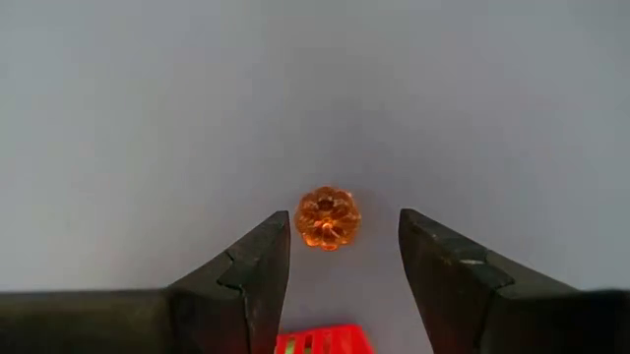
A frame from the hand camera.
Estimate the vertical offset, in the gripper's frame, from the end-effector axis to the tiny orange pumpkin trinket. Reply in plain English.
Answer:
Just 0.3 cm up.
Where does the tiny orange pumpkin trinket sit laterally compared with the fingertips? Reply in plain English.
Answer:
From here, 0.6 cm to the left.
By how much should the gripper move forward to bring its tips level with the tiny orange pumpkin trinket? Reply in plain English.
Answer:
About 0.6 cm along the axis.
